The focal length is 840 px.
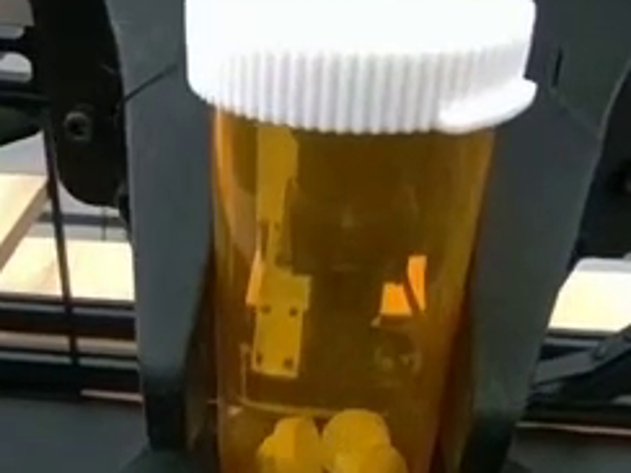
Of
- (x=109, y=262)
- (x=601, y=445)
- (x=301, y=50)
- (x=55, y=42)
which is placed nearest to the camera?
(x=301, y=50)

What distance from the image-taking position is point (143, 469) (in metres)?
0.083

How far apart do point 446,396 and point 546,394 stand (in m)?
0.441

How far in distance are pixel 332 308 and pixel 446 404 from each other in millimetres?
18

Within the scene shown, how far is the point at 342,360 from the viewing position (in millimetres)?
76

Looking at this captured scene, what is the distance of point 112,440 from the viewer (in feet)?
1.527

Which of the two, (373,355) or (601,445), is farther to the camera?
(601,445)

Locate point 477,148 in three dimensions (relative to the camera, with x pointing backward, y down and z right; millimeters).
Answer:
(-70, -7, 13)

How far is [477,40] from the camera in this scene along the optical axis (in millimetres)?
65

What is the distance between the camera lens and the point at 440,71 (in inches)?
2.49

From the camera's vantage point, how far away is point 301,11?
0.067 m

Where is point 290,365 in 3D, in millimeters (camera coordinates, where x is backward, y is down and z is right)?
(-77, 12, -2)

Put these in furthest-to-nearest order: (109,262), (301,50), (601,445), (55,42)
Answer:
(109,262)
(601,445)
(55,42)
(301,50)

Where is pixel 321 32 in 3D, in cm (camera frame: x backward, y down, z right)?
(-6.4, -1.5, 0.0)

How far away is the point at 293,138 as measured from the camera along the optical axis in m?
0.066

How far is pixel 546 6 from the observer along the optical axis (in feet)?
0.338

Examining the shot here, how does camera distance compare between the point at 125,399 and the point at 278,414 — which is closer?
the point at 278,414

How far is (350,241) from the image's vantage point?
7.0 cm

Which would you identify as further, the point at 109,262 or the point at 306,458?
the point at 109,262

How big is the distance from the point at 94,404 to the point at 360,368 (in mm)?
447

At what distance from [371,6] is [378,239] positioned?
0.019 meters

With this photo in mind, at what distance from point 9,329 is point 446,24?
20.36 inches
